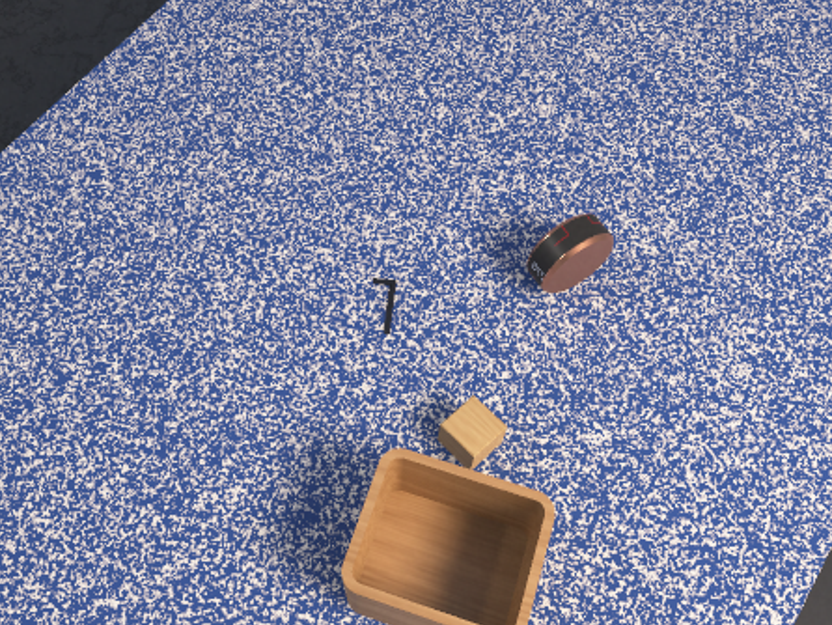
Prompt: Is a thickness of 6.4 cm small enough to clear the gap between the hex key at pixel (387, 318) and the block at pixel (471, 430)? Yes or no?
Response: yes

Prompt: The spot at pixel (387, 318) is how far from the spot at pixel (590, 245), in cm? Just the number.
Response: 21.1

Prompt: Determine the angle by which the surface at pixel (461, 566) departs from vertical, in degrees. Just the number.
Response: 90

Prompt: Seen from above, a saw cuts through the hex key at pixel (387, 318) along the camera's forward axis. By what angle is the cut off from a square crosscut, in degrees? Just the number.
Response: 84

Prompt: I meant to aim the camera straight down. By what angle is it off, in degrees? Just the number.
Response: 29

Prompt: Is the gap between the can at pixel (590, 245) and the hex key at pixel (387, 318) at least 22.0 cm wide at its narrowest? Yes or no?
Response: no

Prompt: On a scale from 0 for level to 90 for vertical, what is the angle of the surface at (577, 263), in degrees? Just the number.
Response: 89

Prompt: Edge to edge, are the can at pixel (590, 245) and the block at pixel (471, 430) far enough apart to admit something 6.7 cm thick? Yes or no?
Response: yes

